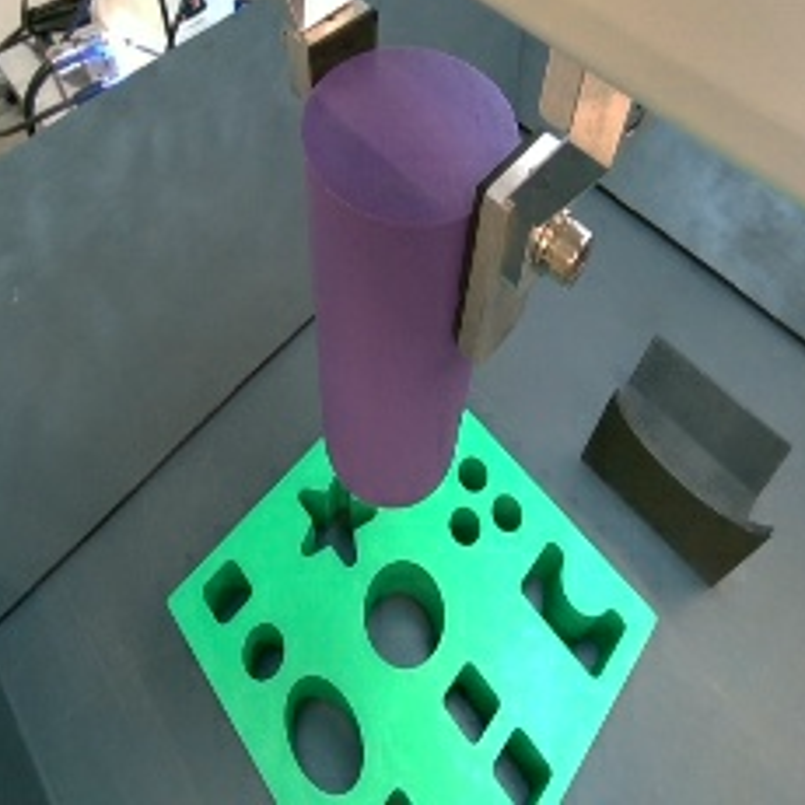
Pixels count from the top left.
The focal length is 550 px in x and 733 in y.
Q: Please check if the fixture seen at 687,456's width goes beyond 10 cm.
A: yes
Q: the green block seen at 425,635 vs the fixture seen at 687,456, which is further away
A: the fixture
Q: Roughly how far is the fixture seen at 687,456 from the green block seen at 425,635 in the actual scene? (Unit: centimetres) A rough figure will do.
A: approximately 25 cm
